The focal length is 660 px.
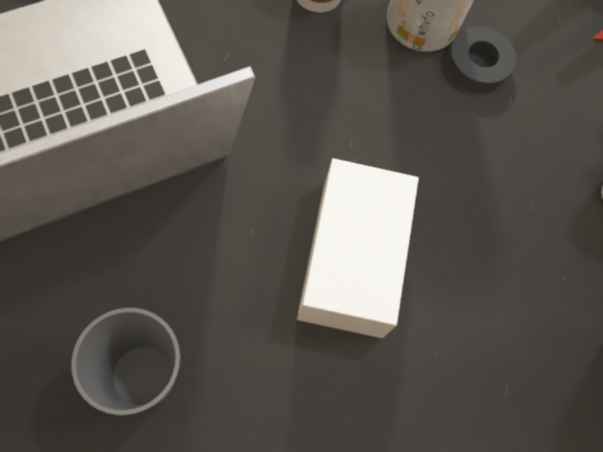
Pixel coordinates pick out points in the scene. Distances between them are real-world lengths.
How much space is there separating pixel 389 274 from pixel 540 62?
12.52 inches

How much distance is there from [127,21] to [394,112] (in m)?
0.279

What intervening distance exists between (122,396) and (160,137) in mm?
219

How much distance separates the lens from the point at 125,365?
0.546m

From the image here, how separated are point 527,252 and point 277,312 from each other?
24.1 cm

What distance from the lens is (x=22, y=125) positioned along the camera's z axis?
0.603 meters

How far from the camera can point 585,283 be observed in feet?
2.007

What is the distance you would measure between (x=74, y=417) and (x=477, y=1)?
575 millimetres

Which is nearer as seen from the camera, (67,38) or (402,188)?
(402,188)

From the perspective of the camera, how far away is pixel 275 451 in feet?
1.761

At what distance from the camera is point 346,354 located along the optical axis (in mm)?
569

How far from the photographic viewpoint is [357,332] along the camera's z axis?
1.889 ft

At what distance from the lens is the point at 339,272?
0.535 m

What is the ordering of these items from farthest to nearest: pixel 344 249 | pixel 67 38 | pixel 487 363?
pixel 67 38 > pixel 487 363 > pixel 344 249

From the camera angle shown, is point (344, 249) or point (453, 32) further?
point (453, 32)

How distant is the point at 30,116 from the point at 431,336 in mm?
416

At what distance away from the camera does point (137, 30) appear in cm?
64.9

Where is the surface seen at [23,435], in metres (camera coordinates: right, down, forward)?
(-0.221, 0.167, 0.524)

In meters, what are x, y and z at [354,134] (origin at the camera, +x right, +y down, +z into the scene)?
(0.052, -0.090, 0.644)

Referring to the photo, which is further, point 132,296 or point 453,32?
point 453,32

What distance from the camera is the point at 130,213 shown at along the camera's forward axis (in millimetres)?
596

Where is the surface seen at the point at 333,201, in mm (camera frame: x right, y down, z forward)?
(27, -20, 556)

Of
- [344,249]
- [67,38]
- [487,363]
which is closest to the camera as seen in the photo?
[344,249]
